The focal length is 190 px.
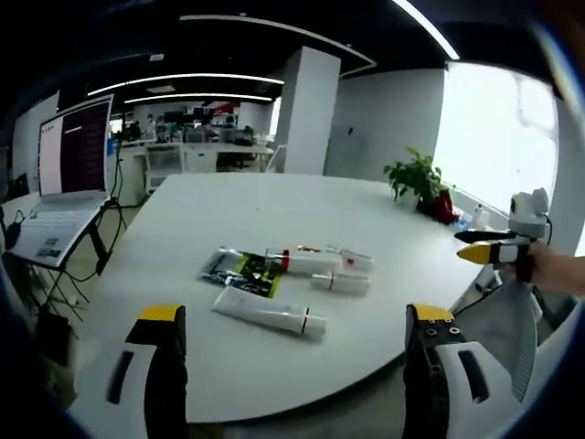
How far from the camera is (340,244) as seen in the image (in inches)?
21.30

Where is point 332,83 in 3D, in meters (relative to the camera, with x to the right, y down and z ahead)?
(0.585, -2.215, 2.566)

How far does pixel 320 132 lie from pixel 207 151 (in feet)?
5.88

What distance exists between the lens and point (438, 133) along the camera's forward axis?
1882mm

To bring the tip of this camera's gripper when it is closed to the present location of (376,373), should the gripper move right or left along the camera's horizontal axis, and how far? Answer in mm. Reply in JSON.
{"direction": "right", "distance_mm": 122}

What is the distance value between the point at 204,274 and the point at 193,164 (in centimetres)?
218.8

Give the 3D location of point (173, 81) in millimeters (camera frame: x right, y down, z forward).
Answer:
(-3538, -3938, 3631)

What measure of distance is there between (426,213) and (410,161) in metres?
1.80

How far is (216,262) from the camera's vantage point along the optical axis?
1.266 ft

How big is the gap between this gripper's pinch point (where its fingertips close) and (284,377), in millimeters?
178

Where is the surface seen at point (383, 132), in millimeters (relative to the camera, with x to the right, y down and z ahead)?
(1422, -1422, 2709)

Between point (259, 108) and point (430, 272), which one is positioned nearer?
point (430, 272)

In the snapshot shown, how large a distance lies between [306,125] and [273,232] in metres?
2.70

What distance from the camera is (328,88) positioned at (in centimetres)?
258.8

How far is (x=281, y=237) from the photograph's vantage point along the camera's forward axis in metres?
0.53

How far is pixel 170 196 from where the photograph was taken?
0.69 meters

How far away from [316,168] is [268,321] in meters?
3.13

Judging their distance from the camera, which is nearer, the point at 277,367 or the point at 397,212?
the point at 277,367

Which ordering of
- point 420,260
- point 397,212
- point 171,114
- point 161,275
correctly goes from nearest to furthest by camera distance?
point 161,275 → point 420,260 → point 397,212 → point 171,114

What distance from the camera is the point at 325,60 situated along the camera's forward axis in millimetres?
2329

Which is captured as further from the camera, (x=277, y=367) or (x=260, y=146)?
(x=260, y=146)

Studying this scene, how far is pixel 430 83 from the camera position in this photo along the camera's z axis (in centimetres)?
175.2

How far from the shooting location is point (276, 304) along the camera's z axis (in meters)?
0.29

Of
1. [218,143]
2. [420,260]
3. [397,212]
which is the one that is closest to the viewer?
[420,260]

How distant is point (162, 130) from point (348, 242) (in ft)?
19.80

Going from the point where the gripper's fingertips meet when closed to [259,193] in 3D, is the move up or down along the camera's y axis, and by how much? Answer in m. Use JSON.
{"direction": "up", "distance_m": 0.164}

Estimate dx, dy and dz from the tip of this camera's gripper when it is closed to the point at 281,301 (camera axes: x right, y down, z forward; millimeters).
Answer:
(-25, 98, 203)
